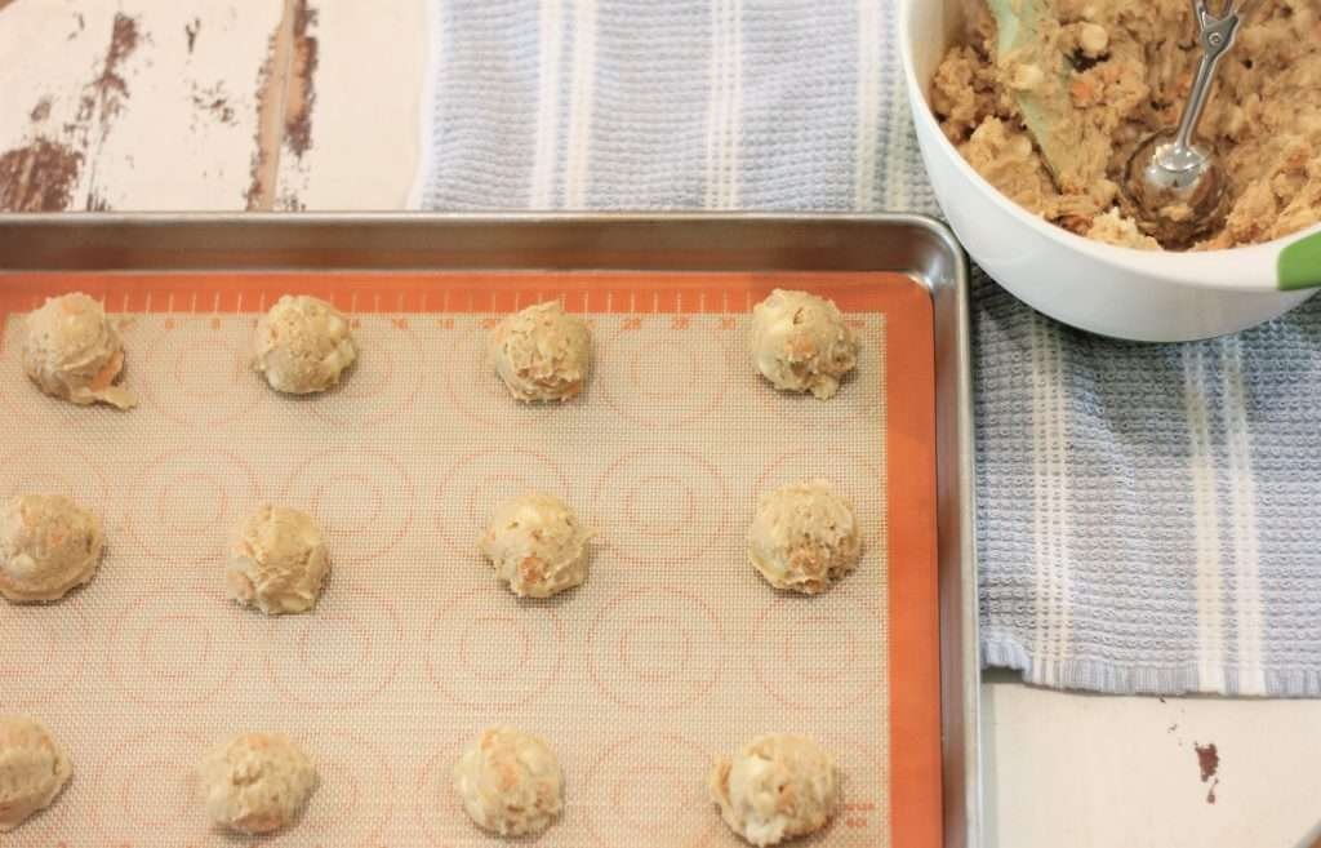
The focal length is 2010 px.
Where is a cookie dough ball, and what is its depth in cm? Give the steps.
Position in the image: (775, 789)
Edge pixels: (711, 798), (839, 780)
Size in the image = √((839 - 711)² + (798 - 780)²) = 129 px
True size ≈ 4.7 cm
Depth = focal length × true size / size in the image = 2010 × 4.7 / 129 = 73.2 cm
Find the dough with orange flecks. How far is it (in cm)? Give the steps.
Position in the image: (75, 353)
Edge pixels: (41, 306), (120, 408)
Size in the image = √((120 - 41)² + (408 - 306)²) = 129 px
True size ≈ 5.0 cm
Depth = focal length × true size / size in the image = 2010 × 5.0 / 129 = 77.9 cm
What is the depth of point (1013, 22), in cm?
75.3
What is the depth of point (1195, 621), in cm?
75.6
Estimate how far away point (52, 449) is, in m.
0.79
